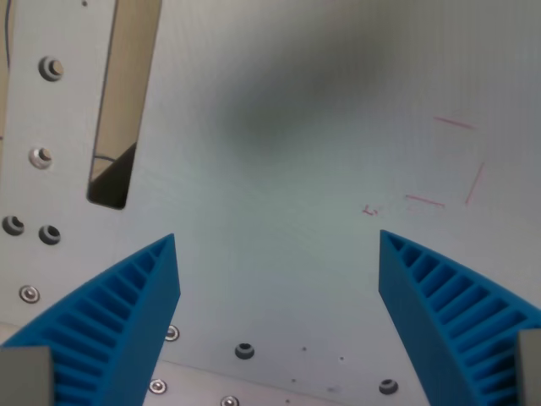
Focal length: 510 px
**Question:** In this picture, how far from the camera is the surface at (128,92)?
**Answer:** 15.5 inches

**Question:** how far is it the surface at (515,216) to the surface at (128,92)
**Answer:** 12.8 inches

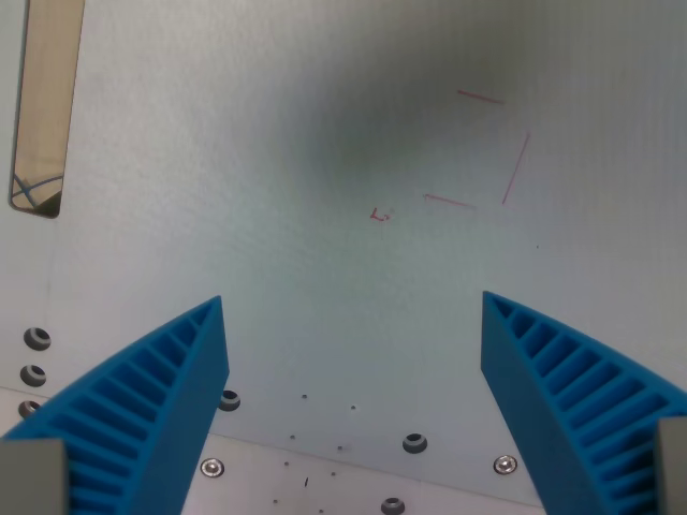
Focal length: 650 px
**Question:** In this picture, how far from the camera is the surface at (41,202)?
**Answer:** 16.2 inches

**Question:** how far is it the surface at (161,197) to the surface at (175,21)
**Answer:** 4.1 inches

